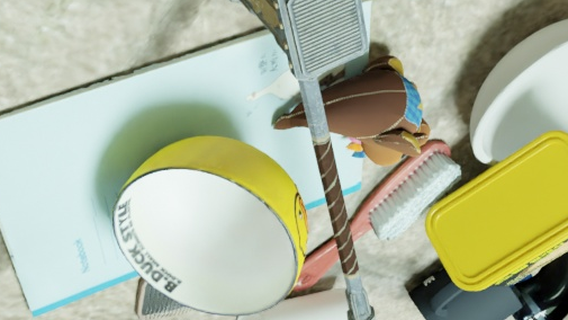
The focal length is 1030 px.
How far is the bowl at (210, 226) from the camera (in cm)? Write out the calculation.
Opposite edges: (113, 226), (306, 226)
Real span ~ 11.9 cm
Span in the image = 306 - 113 = 193 px
Distance from the camera = focal length * real span / span in the image = 1030 * 11.9 / 193 = 63.5 cm
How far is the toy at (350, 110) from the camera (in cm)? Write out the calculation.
Opposite edges: (275, 129), (400, 63)
Real span ~ 9.5 cm
Span in the image = sqrt((400 - 275)**2 + (129 - 63)**2) = 141 px
Distance from the camera = focal length * real span / span in the image = 1030 * 9.5 / 141 = 69.4 cm
